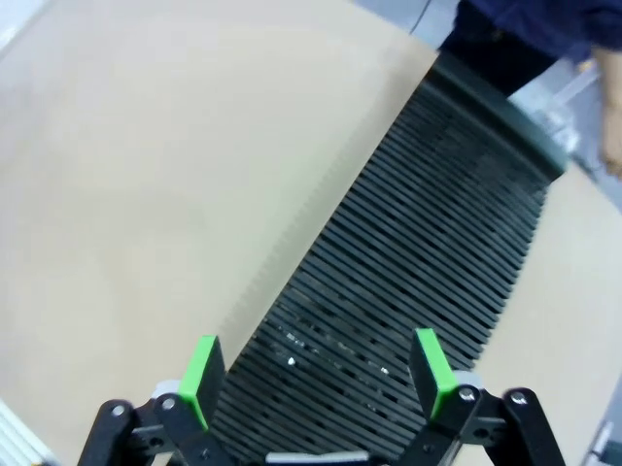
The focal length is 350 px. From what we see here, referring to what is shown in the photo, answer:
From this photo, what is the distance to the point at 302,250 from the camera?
298mm

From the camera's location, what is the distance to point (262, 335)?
0.262 metres

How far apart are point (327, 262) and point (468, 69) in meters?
0.245

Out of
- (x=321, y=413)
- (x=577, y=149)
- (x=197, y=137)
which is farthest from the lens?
(x=577, y=149)

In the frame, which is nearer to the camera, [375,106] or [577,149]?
[375,106]

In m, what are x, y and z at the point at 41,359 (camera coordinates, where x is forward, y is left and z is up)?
(0.253, 0.260, -0.115)

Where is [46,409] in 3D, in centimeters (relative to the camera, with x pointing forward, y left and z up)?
(24.4, 26.0, -16.6)

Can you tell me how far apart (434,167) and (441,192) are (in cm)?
2.4

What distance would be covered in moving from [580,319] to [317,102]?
37.6 cm

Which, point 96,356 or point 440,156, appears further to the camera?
point 440,156

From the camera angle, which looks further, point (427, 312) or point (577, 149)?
point (577, 149)

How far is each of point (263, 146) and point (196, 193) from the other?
0.074 m

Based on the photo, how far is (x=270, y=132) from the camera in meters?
0.313

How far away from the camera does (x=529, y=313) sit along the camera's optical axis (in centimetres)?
30.4

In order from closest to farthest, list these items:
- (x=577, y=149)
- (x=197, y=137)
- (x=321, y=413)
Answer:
(x=321, y=413) < (x=197, y=137) < (x=577, y=149)

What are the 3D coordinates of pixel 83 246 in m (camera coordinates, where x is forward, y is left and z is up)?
(0.277, 0.210, -0.006)

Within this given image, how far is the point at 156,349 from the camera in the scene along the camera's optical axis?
0.885ft

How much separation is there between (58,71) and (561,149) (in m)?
0.573

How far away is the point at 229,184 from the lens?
0.301m

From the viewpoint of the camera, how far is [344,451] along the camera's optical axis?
25.0 cm

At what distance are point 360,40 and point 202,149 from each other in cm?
21.1

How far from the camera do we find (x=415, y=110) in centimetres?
31.3

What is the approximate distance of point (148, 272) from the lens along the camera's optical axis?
28.0cm
